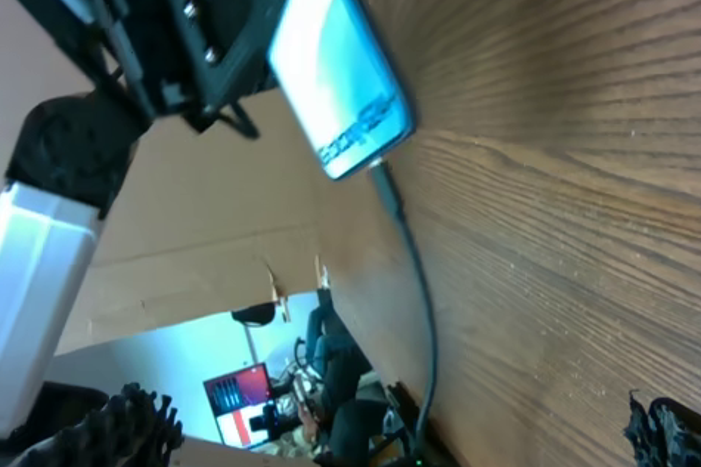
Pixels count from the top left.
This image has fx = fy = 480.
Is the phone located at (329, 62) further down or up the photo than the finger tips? up
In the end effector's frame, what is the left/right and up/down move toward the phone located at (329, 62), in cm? 3.3 centimetres left / 5.8 centimetres up
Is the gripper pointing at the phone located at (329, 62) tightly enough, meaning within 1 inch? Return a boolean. false
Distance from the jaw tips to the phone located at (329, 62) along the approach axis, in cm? 12.7 centimetres
